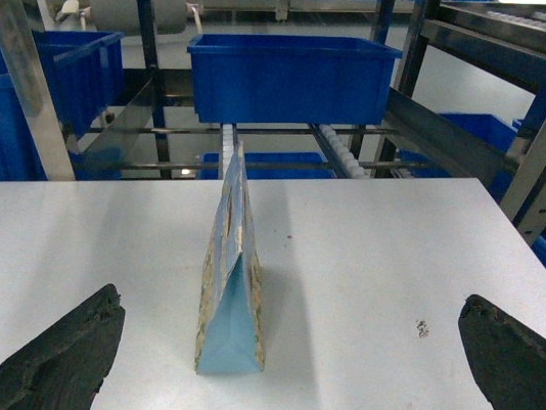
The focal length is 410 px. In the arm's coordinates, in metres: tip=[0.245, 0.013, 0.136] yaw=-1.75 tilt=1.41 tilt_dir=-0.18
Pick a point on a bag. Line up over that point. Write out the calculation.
Bag: at (230, 281)
Spot straight below the gripper: below the picture
Gap right in the picture ≈ -0.026 m
Gap up in the picture ≈ 0.109 m
Picture right, in the arm's axes = (cos(yaw), sin(yaw)) = (cos(-1.75), sin(-1.75)) = (-0.178, -0.984)
Picture up, in the arm's axes = (-sin(yaw), cos(yaw)) = (0.984, -0.178)
Move = gap right × picture right + gap up × picture up = -0.026 × (-0.178, -0.984) + 0.109 × (0.984, -0.178) = (0.112, 0.006) m
Goal = tip + move = (0.245, 0.013) + (0.112, 0.006) = (0.357, 0.019) m
Distance to move = √(0.112² + 0.006²) = 0.112 m
Lined up already (within 0.02 m)? 0.112 ≥ 0.02, so no
